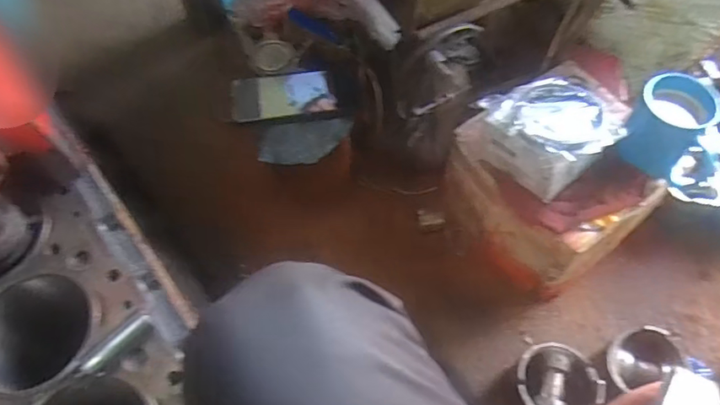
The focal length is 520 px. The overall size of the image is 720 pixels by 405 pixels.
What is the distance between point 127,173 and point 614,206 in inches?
25.78

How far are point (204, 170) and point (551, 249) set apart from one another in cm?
52.0

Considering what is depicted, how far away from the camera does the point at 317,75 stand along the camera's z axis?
674mm

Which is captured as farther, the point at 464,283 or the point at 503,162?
the point at 464,283

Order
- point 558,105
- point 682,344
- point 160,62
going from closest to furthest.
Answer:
point 558,105 < point 682,344 < point 160,62

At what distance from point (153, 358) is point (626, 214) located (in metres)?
0.53

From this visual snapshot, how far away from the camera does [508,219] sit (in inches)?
26.42

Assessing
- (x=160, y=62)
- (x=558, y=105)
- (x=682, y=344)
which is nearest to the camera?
(x=558, y=105)

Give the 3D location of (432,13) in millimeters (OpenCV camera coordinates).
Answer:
(80, -206, 572)

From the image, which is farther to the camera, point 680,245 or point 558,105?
point 680,245

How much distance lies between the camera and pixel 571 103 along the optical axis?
0.60 meters

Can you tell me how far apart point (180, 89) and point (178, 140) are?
0.297 feet

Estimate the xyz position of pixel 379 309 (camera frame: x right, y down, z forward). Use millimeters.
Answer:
(12, 64, 316)

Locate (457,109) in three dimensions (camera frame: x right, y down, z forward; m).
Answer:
(0.148, -0.142, 0.796)

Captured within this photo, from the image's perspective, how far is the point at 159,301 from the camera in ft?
1.43

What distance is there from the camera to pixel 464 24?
0.58 metres

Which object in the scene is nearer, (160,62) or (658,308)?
(658,308)

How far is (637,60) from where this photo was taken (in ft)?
2.96

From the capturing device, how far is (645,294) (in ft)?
2.48

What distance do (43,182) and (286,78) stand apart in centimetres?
31.3

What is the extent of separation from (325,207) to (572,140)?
0.39 m

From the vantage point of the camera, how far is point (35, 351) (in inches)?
18.74

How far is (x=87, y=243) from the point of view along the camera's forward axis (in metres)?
0.46
